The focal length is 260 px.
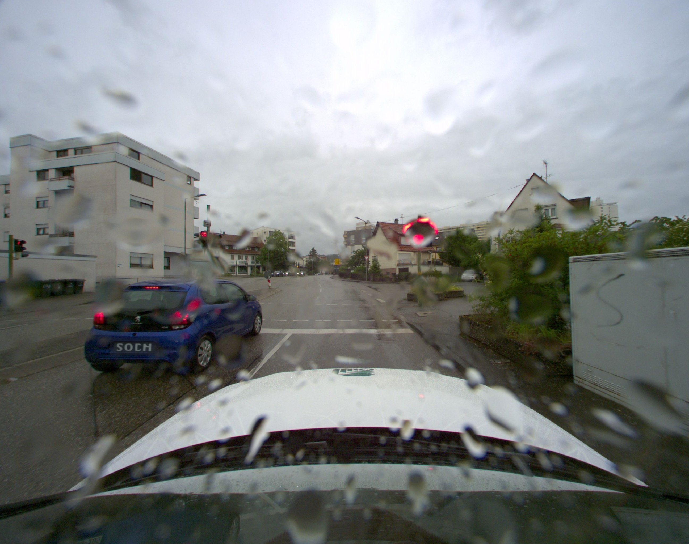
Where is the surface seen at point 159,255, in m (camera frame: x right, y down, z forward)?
(-21.30, -1.67, 28.94)

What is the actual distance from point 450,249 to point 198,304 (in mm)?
44874

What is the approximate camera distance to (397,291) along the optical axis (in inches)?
722

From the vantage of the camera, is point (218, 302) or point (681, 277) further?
point (218, 302)

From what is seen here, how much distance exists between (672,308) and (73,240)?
1494 inches

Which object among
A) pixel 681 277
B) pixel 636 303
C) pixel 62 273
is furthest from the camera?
pixel 62 273

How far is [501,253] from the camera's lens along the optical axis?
4080 mm

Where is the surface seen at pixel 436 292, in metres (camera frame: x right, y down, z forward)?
(3.89, 0.97, 11.47)

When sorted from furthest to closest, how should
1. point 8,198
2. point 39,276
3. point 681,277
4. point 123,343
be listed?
point 8,198
point 39,276
point 123,343
point 681,277

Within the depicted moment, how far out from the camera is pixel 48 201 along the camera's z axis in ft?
85.7

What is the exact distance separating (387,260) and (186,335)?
120 feet

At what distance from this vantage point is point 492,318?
15.3 feet

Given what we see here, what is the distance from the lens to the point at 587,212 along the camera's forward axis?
23306 millimetres

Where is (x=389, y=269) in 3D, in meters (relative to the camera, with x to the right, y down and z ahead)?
(6.05, -0.12, 38.75)

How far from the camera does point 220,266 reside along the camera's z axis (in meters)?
74.6

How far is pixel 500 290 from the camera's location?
4.47 m

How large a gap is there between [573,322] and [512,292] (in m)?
1.08

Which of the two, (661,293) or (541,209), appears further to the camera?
(541,209)

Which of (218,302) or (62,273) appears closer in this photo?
(218,302)

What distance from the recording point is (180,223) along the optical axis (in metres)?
33.8

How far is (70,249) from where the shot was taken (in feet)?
85.9

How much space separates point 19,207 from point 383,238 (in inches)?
1652

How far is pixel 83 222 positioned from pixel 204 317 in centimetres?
3229
